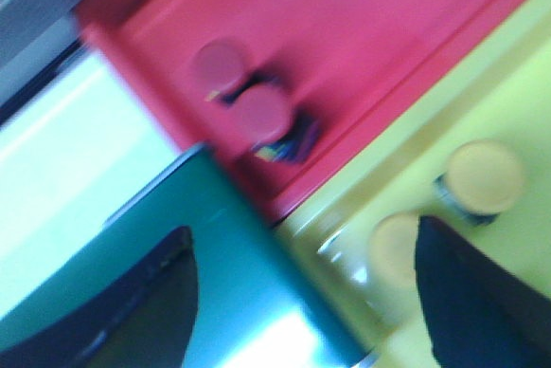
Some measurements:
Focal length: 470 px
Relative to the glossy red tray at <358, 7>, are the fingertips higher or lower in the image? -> lower
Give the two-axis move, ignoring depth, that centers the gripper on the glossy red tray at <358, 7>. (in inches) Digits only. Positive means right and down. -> (+1.6, -1.3)
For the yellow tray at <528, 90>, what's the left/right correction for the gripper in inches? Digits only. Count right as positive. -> +5.9
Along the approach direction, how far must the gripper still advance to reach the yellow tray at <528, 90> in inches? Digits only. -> 8.2
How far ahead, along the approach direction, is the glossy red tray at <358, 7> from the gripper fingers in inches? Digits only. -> 10.7
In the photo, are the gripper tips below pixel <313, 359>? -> no
